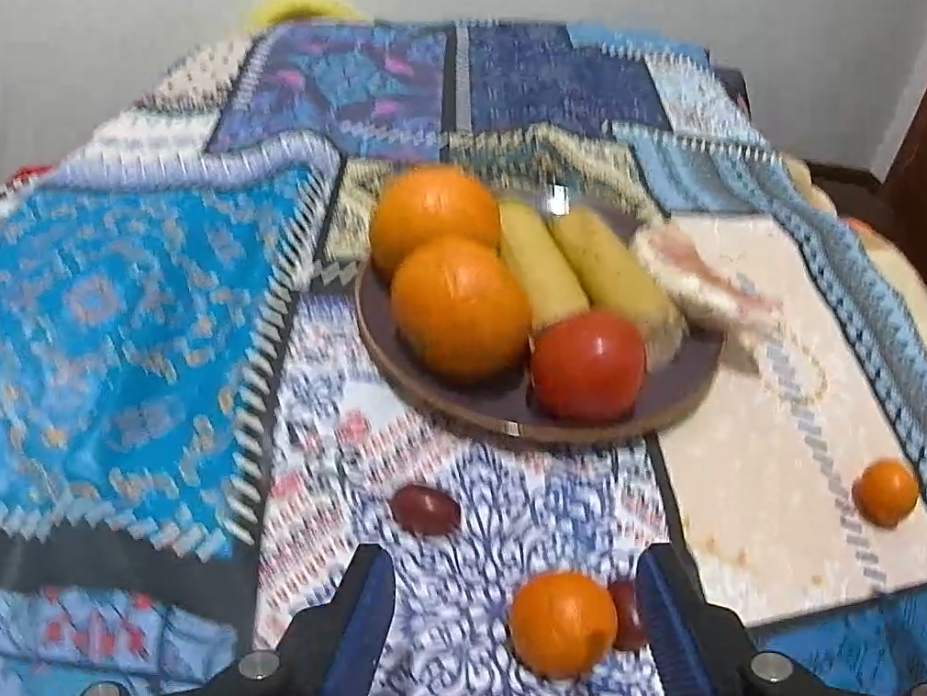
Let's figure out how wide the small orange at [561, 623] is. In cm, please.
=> 3.6
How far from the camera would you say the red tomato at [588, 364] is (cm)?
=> 22.1
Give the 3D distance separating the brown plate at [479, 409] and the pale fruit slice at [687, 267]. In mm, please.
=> 142
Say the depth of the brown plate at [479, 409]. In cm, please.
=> 23.9
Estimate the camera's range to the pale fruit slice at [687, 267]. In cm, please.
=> 29.0
